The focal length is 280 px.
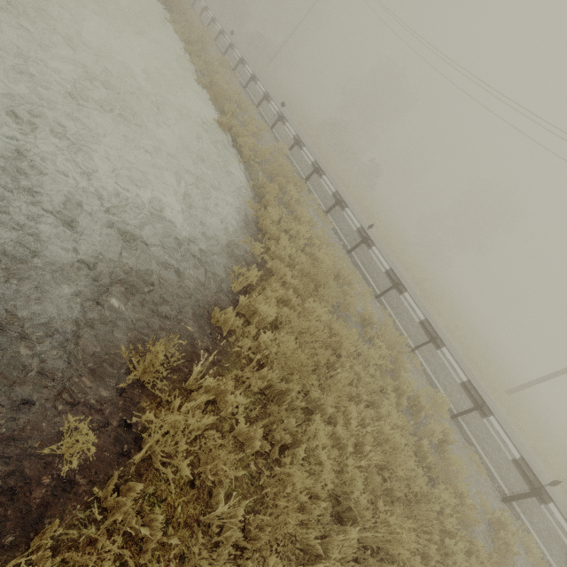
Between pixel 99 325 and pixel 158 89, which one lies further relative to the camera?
pixel 158 89

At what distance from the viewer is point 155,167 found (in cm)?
553

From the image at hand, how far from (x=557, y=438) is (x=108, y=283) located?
3143 centimetres

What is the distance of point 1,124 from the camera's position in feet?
11.9

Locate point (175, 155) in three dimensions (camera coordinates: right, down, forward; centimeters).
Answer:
(-246, -292, 647)

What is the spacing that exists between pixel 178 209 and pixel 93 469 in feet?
13.6

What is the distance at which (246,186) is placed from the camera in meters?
8.12

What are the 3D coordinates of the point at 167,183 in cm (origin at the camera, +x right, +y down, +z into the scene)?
(-224, -193, 548)

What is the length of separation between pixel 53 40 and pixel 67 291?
6.45 m

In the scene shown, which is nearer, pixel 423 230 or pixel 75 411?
pixel 75 411

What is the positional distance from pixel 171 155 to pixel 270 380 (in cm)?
541

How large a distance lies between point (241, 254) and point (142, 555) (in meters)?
4.39

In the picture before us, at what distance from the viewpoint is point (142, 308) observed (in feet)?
11.0

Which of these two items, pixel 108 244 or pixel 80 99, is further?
pixel 80 99

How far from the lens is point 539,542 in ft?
22.3

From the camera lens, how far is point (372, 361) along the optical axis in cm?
561

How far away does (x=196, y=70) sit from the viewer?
39.3ft

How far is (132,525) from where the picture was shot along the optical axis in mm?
2043

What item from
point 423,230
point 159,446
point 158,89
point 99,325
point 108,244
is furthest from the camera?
point 423,230

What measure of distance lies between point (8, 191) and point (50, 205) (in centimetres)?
37

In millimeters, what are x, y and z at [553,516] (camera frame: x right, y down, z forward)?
(6352, 5497, 6676)

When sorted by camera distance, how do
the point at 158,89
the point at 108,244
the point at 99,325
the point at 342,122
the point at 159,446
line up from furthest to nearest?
the point at 342,122
the point at 158,89
the point at 108,244
the point at 99,325
the point at 159,446

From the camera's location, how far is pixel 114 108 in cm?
589
